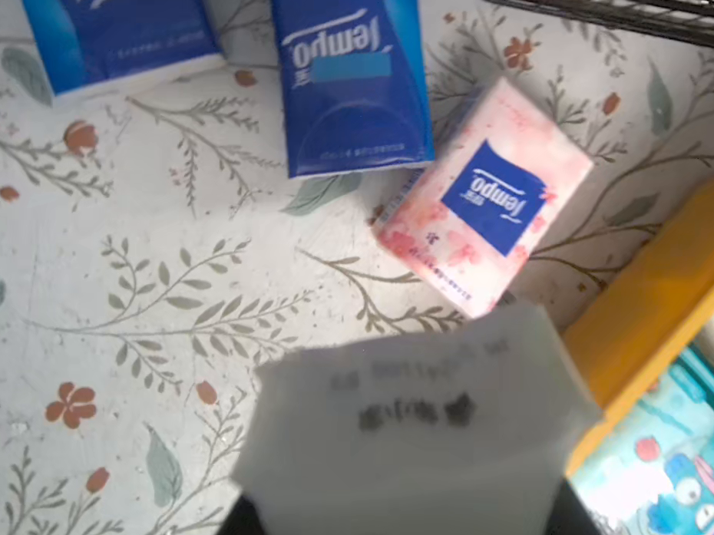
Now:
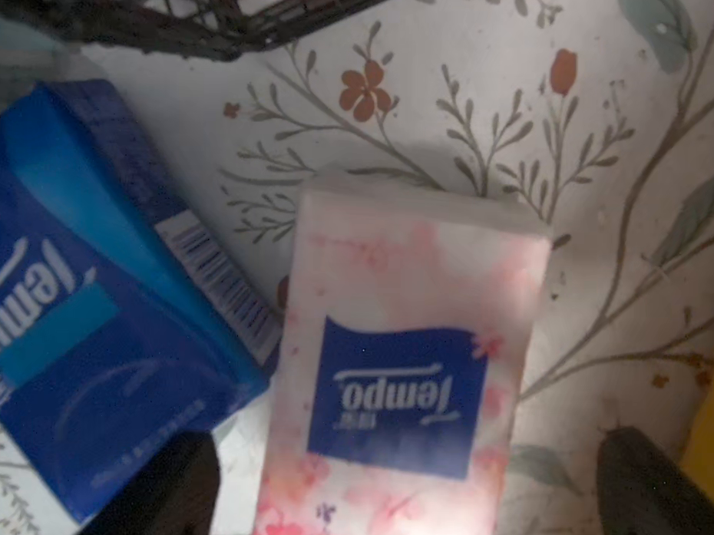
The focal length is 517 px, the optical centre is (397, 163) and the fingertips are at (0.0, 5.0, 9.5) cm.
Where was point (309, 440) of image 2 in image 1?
[444, 195]
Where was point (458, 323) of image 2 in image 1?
[541, 176]
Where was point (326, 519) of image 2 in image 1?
[430, 241]
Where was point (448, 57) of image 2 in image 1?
[564, 62]
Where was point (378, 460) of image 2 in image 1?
[472, 224]
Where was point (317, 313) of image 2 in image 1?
[482, 134]
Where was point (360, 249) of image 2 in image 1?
[517, 115]
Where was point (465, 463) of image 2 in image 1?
[510, 249]
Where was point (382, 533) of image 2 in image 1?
[454, 263]
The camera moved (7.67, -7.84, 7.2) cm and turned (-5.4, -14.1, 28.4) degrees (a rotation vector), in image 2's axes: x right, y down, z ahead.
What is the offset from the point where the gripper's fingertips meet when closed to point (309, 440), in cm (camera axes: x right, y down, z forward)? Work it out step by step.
Same point in image 1: (444, 195)
Lens distortion: small
With the camera's turn undone = (444, 195) rotated by (5.4, 14.1, -28.4) degrees = (571, 88)
Shift in y = 88 - 440 = -352 px
Pixels from centre = 88 - 163 = -75 px
Depth = (focal length × move down - pixels from centre × move ahead) / shift = (517 × (-7.84) - (-75) × 7.2) / (-352) = (-4053.28 - (-540)) / (-352) = -3513.28 / (-352) = 10.0 cm
Right of the camera ≈ -1.7 cm
Down from the camera ≈ 5.0 cm
Offset = (right, down, depth) - fingertips = (-1.7, 5.0, 10.0) - (0.0, 5.0, 9.5) = (-1.7, 0.0, 0.5) cm
Between the fingers? yes
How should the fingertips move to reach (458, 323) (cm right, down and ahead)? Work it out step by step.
Same point in image 1: (541, 176)
Lens distortion: small
With the camera's turn undone = (541, 176) rotated by (5.4, 14.1, -28.4) degrees = (662, 16)
Shift in y = 16 - 323 = -307 px
Pixels from centre = 16 - 163 = -147 px
Depth = (focal length × move down - pixels from centre × move ahead) / shift = (517 × (-7.84) - (-147) × 7.2) / (-307) = (-4053.28 - (-1058.4)) / (-307) = -2994.88 / (-307) = 9.8 cm
Right of the camera ≈ 1.1 cm
Down from the camera ≈ 2.8 cm
Offset = (right, down, depth) - fingertips = (1.1, 2.8, 9.8) - (0.0, 5.0, 9.5) = (1.1, -2.2, 0.3) cm
Between the fingers? no
